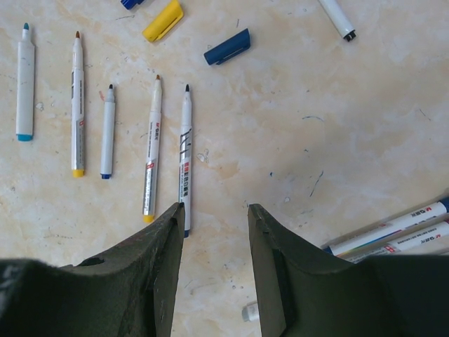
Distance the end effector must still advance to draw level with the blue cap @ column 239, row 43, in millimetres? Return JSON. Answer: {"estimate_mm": 145}
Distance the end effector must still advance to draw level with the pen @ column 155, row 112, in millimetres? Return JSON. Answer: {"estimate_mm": 115}
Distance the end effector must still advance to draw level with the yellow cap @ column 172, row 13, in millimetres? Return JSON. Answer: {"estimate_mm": 172}
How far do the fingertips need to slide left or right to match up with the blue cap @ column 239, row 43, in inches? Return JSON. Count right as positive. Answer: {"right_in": 0.7}
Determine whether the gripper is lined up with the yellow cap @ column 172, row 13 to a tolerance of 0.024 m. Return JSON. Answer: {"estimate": false}
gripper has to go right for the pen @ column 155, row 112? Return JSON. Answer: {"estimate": false}
